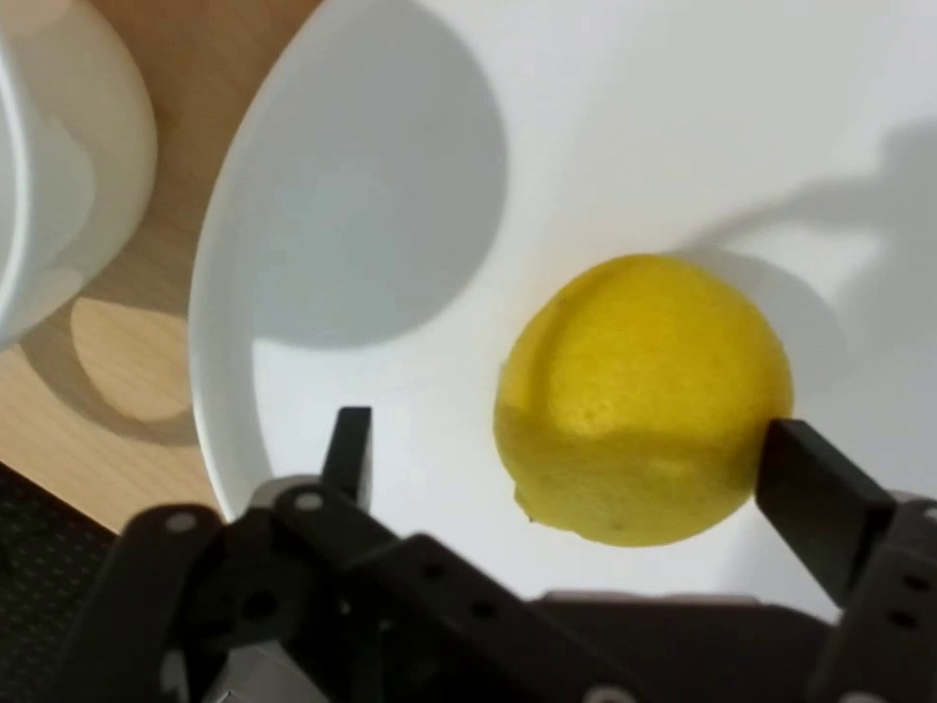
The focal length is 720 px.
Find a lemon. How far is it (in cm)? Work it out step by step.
Position in the image: (647, 382)
Edge pixels: (577, 532), (704, 271)
Size in the image = √((704 − 577)² + (532 − 271)²) = 290 px
Physical size ≈ 6.9 cm
Depth = focal length × physical size / size in the image = 720 × 6.9 / 290 = 17.1 cm
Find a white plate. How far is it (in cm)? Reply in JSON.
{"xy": [486, 143], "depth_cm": 18.8}
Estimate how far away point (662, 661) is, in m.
0.085
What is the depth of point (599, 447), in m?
0.159
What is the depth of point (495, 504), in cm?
22.2
